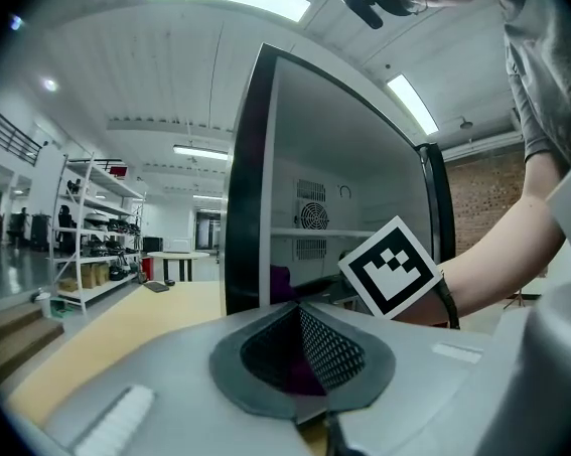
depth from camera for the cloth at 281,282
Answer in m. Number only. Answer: 0.182
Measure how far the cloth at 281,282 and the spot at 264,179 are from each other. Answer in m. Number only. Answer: 0.127
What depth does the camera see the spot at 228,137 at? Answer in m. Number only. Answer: 2.365
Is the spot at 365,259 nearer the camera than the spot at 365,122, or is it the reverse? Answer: spot at 365,259
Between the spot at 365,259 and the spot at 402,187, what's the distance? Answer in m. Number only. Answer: 0.333
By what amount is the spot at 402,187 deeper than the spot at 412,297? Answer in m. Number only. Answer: 0.226
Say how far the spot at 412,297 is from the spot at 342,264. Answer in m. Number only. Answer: 0.063
